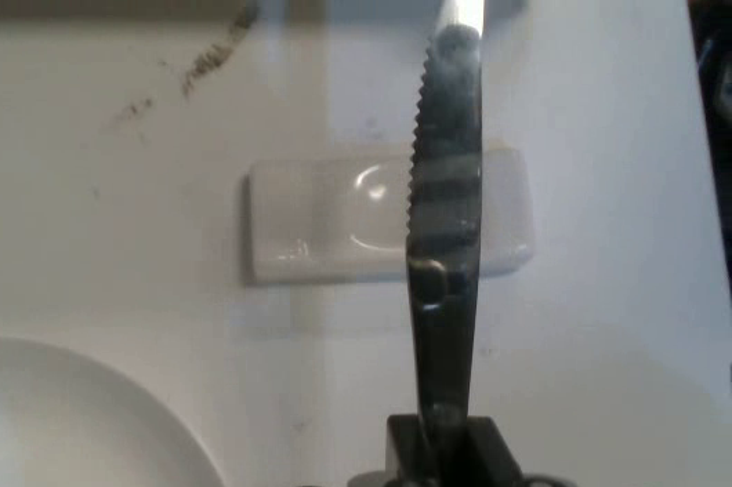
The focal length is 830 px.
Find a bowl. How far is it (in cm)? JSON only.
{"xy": [29, 479], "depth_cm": 30.0}
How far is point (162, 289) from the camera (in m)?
0.314
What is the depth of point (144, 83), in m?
0.322
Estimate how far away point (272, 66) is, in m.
0.325
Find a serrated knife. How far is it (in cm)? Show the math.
Position in the image: (444, 246)
Endpoints: (408, 225), (480, 227)
Span in pixels = √((480 − 408)² + (227 − 225)²) = 72 px
Actual span ≈ 1.4 cm
Distance = focal length × actual span ÷ span in pixels = 830 × 1.4 ÷ 72 = 16.1 cm
